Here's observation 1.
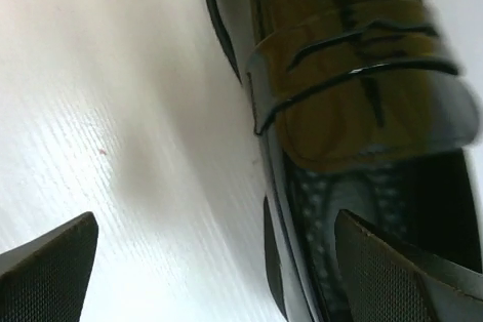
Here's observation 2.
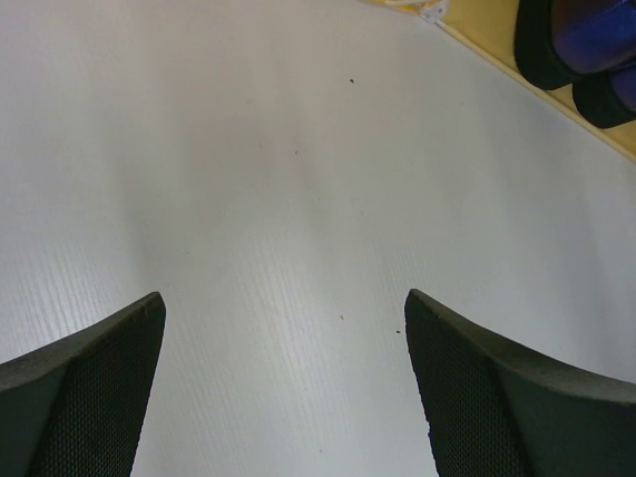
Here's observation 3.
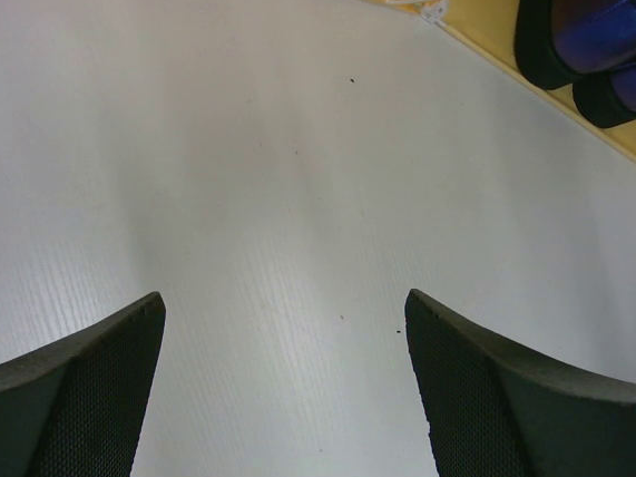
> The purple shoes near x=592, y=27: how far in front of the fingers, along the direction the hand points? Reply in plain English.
279 mm or so.
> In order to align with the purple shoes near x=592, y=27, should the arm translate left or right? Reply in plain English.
Should be right.
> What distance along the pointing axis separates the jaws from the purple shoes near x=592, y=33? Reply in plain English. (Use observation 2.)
Looks like 277 mm.
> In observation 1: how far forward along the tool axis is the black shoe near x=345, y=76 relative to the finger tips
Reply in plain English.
Estimated 35 mm.
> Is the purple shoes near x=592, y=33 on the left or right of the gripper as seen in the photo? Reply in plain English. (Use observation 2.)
From what I can see, right.
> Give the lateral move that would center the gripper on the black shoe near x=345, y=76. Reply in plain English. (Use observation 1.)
Around 47 mm right.
